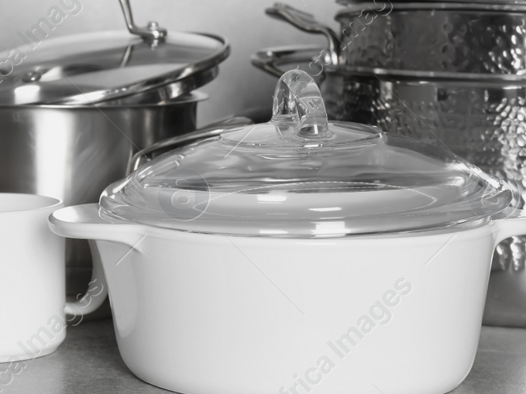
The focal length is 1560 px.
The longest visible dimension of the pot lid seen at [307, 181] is 216 mm.
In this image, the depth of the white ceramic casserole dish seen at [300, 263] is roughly 797 mm.
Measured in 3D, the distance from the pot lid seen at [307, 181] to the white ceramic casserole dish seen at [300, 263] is 47 mm.
